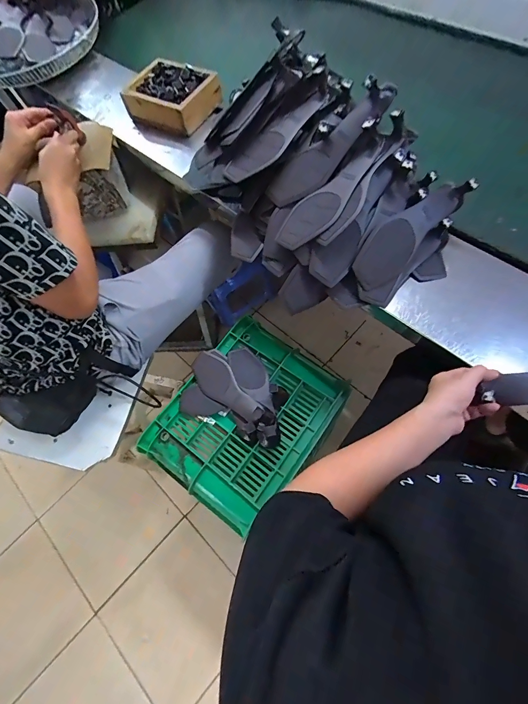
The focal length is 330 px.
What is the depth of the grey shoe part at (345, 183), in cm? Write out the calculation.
Opposite edges: (280, 245), (399, 137)
Actual span ≈ 26.0 cm
Apparent span = √((399 − 280)² + (245 − 137)²) = 161 px
Depth = focal length × actual span ÷ apparent span = 330 × 26.0 ÷ 161 = 53.3 cm
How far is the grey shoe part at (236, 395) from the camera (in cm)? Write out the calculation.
Opposite edges: (198, 354), (279, 442)
Actual span ≈ 26.5 cm
Apparent span = √((279 − 198)² + (442 − 354)²) = 120 px
Depth = focal length × actual span ÷ apparent span = 330 × 26.5 ÷ 120 = 72.9 cm
